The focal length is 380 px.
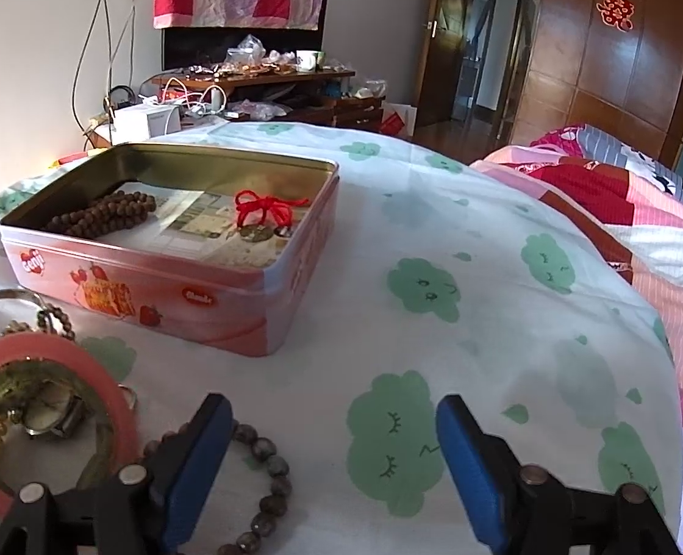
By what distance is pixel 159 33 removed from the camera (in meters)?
1.151

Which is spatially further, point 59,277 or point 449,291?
point 449,291

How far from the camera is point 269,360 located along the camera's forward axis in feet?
0.545

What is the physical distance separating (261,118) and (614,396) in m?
1.410

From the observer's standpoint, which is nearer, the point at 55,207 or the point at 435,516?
the point at 435,516

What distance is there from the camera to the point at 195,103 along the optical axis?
1170 millimetres

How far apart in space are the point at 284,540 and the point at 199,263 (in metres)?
0.109

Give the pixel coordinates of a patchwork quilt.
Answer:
[677,254]

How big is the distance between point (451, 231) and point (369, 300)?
0.115m

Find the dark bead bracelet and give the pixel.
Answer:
(256, 498)

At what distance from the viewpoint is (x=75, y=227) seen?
0.204 meters

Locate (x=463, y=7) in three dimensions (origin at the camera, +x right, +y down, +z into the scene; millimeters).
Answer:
(1168, -2598, 2748)

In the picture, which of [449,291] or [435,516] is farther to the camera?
[449,291]

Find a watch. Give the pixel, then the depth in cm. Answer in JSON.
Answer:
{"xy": [49, 412], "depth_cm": 11.1}

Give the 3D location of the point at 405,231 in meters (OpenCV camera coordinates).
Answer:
(0.048, -0.035, 0.276)

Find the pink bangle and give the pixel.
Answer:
[36, 351]

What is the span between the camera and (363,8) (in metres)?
1.920

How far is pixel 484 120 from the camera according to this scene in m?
4.165

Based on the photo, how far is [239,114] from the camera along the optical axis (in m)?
1.228

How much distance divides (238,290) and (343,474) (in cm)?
8.3

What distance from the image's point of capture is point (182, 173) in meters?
0.284
